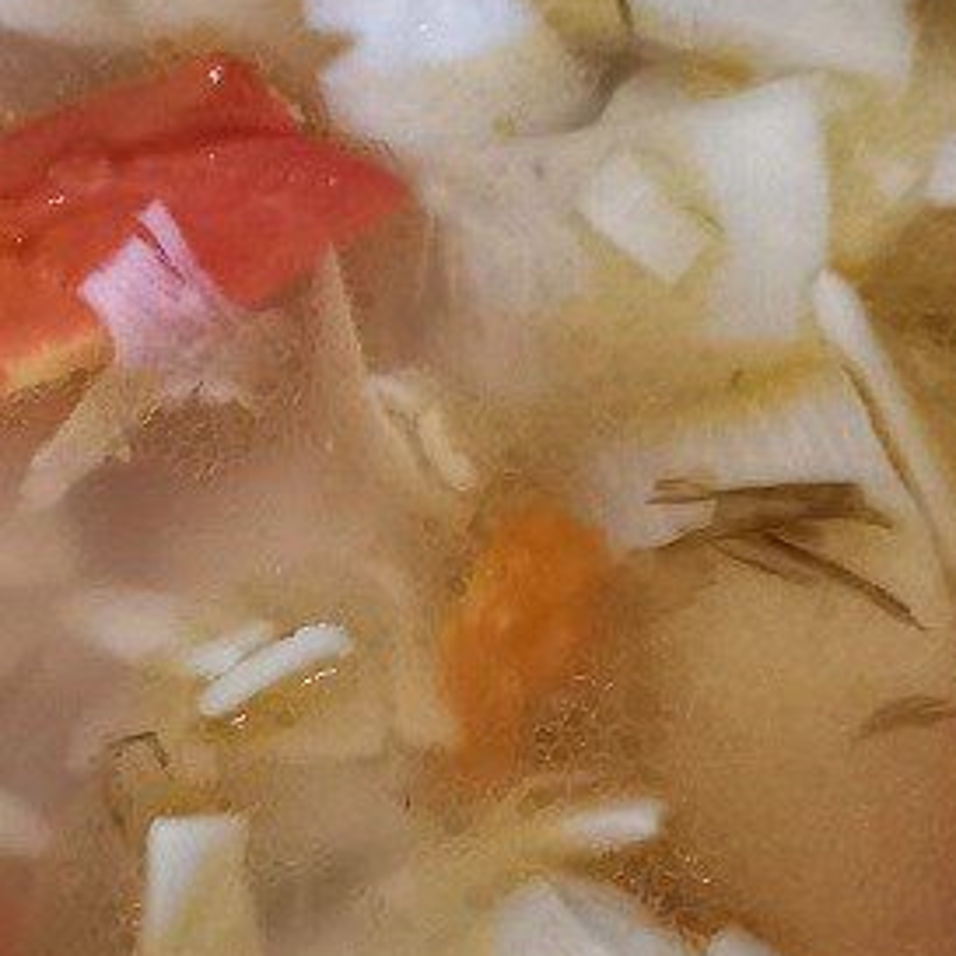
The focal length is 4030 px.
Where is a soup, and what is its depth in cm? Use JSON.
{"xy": [194, 747], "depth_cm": 38.6}
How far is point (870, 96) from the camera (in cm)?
40.8
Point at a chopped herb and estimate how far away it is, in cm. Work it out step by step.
Position in the image: (768, 506)
Edges: (649, 499), (887, 520)
Span in the image = √((887 - 649)² + (520 - 499)²) = 239 px
Actual span ≈ 2.3 cm
Depth = focal length · actual span / span in the image = 4030 · 2.3 / 239 = 38.8 cm
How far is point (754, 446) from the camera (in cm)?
39.4
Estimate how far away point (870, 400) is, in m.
0.393
